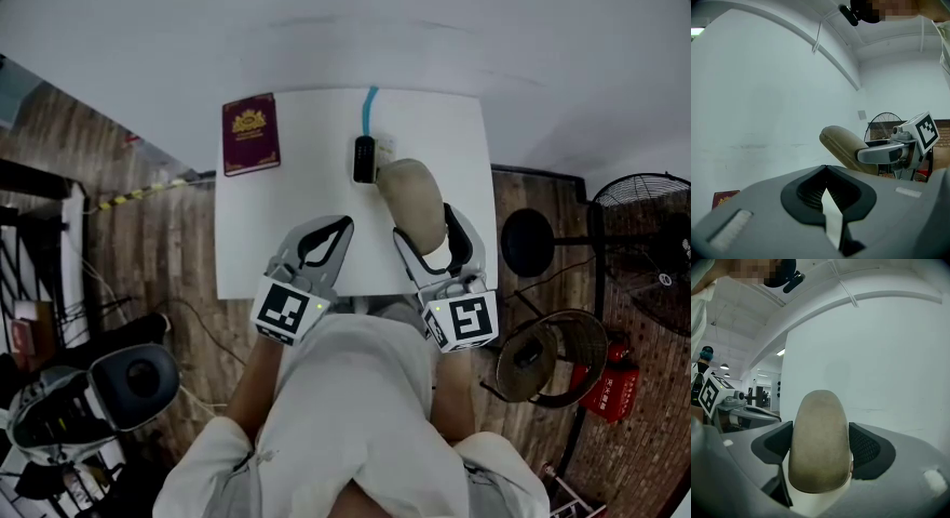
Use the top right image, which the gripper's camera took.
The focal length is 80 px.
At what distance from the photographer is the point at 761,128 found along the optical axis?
0.377 meters

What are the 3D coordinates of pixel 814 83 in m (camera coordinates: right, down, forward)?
(-0.059, -0.413, 0.640)

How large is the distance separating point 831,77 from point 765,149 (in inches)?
37.29

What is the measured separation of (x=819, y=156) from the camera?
68.5cm

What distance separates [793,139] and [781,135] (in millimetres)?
91

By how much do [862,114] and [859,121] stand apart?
0.164 meters

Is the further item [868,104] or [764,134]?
[868,104]

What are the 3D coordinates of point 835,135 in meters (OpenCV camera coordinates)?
(0.030, 0.012, 0.157)

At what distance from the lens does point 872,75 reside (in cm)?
136.7

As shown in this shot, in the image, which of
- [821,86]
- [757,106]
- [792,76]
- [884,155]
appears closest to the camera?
[884,155]

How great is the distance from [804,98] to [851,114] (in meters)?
0.884

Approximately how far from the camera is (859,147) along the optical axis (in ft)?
0.463

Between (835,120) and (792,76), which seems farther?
(835,120)

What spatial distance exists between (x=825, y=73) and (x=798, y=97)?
0.474 meters

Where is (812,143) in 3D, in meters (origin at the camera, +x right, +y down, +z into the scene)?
(-0.064, 0.115, 0.633)

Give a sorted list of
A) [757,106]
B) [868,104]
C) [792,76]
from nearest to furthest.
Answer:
[757,106]
[792,76]
[868,104]

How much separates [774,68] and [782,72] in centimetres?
6.6

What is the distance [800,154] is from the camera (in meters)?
0.552

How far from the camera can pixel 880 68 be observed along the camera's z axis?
4.060ft

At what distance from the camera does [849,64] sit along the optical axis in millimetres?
1147

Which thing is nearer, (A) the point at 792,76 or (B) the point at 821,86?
(A) the point at 792,76

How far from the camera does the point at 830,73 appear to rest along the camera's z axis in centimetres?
81.2

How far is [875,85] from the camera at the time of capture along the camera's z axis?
4.357ft
